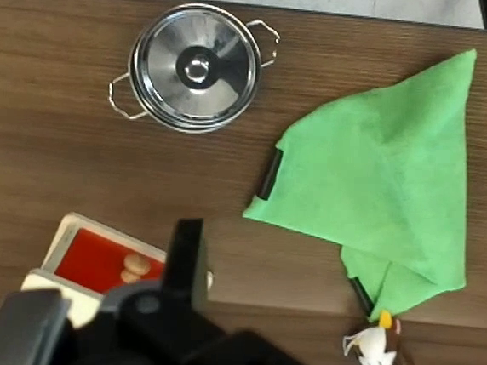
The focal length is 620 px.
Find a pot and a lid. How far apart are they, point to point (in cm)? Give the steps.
Pot: pixel (193, 127), depth ≈ 49.8 cm
Lid: pixel (217, 90), depth ≈ 47.5 cm
Gap in the image plane ≈ 3.4 cm
Depth gap = 49.8 - 47.5 = 2.3 cm
Total distance = √(gap in the image plane² + depth gap²) = √(3.4² + 2.3²) = 4.1 cm
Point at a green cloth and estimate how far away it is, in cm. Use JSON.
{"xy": [384, 179], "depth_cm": 51.0}
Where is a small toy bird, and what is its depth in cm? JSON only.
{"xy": [373, 351], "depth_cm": 57.8}
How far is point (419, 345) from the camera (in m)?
0.601
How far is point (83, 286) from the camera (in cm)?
48.4
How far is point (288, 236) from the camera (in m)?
0.563
